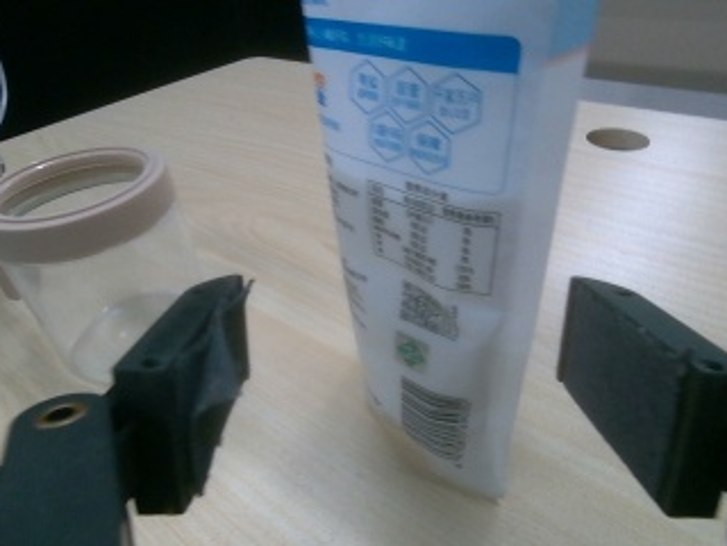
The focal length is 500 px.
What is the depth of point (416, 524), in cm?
17.6
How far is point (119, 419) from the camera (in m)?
0.068
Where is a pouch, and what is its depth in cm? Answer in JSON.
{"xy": [435, 228], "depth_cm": 13.3}
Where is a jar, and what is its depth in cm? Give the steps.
Position in the image: (92, 262)
Edge pixels: (20, 297), (173, 199)
Size in pixels = sqrt((173 - 20)^2 + (297 - 199)^2) = 182 px
Physical size: about 7.7 cm
Depth = focal length * physical size / size in pixels = 500 * 7.7 / 182 = 21.2 cm
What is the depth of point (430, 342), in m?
0.157
